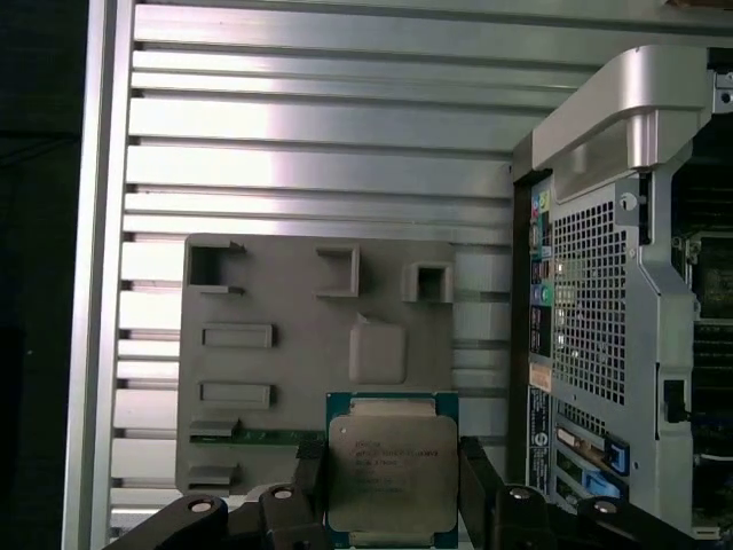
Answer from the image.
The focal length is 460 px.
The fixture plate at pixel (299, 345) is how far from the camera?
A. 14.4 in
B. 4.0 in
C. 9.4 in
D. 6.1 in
A

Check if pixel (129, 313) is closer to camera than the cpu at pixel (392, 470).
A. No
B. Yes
A

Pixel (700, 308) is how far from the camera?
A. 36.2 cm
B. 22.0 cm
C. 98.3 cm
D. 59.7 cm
A

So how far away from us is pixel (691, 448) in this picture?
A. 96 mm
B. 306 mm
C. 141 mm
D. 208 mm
D

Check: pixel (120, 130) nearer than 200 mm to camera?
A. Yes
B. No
B

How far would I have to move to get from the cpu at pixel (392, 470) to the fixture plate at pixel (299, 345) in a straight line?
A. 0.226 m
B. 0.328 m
A

